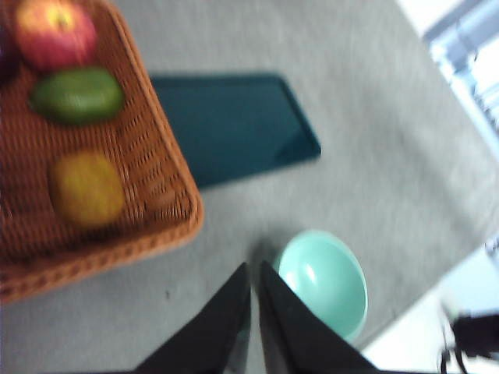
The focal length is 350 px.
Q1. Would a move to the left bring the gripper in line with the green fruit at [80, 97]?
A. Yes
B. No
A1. A

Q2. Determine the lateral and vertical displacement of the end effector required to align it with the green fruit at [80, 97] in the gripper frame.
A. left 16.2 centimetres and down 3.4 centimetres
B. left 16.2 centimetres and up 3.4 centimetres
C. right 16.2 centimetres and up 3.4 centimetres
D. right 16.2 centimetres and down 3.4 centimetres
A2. B

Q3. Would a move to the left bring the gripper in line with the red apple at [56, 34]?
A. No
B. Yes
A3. B

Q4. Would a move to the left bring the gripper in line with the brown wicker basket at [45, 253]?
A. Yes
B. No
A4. A

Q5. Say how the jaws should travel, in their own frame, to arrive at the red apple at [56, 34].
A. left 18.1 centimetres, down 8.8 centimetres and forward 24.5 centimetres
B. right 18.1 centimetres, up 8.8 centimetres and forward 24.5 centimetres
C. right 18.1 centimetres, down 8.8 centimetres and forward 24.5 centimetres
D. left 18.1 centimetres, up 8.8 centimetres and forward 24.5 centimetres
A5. D

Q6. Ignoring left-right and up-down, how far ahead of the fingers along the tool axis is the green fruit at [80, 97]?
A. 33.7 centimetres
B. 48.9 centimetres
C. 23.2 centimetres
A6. C

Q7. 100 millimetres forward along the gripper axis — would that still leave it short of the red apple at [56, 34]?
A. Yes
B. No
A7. A

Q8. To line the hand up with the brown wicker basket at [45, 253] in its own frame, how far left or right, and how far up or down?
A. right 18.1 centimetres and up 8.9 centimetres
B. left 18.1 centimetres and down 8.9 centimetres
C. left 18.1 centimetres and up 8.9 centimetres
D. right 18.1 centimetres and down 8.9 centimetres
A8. B

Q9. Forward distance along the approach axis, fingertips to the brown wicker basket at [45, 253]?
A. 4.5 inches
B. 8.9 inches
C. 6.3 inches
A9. C

